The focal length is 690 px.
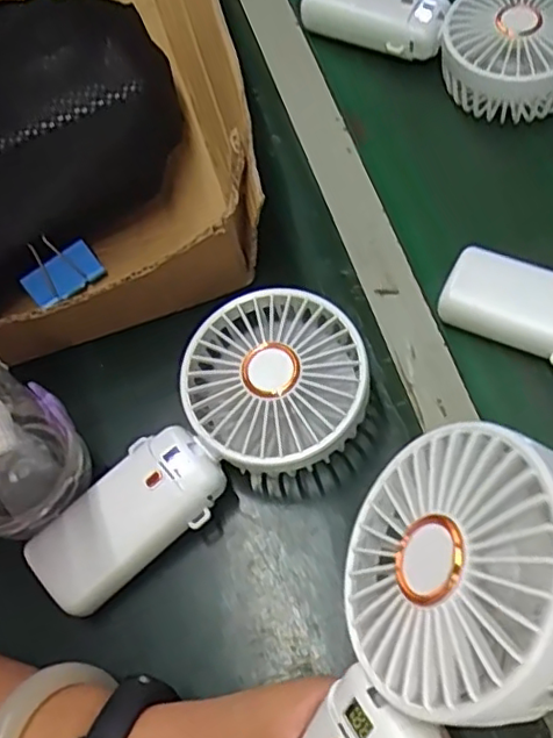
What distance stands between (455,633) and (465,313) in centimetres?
21.5

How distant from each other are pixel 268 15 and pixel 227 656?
51.2 centimetres

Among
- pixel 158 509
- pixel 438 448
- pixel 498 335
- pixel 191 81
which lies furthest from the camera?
pixel 191 81

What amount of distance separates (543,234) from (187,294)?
0.220 metres

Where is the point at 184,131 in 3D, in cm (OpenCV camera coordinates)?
(-5.2, -13.6, 42.6)

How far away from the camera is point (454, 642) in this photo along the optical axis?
18.6cm

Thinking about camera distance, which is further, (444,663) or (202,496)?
(202,496)

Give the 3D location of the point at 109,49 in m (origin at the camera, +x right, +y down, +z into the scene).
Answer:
(-0.088, -0.170, 0.400)

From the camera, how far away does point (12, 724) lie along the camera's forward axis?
26.1 centimetres

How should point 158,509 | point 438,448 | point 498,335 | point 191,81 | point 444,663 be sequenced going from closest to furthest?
point 444,663 < point 438,448 < point 158,509 < point 498,335 < point 191,81

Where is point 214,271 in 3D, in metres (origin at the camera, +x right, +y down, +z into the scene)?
(-0.031, -0.049, 0.372)

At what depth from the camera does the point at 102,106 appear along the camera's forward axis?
39.9cm

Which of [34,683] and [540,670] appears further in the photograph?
[34,683]

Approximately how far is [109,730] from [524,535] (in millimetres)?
172

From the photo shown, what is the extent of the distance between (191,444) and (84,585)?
8.0cm

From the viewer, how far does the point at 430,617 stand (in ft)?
0.639

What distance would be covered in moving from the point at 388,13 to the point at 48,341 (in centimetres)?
29.2

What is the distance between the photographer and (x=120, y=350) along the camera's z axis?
394 mm

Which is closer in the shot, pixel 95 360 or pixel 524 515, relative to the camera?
pixel 524 515

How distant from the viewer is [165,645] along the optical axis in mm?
323

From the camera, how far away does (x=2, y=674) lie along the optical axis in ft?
0.919

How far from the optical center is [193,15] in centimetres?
46.3

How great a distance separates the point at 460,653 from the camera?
18.4 cm
